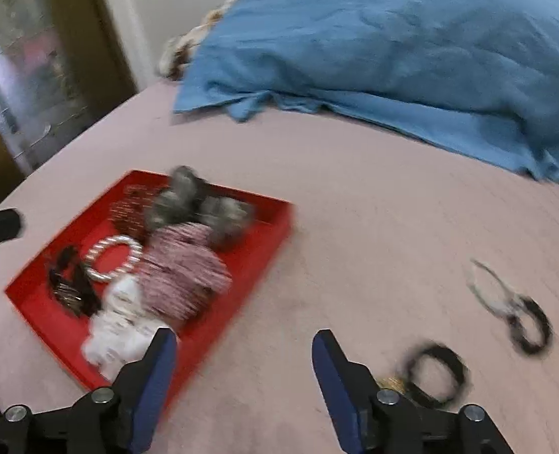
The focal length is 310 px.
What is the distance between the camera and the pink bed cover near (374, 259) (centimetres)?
28 cm
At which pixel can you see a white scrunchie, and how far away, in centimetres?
(118, 325), 21 cm
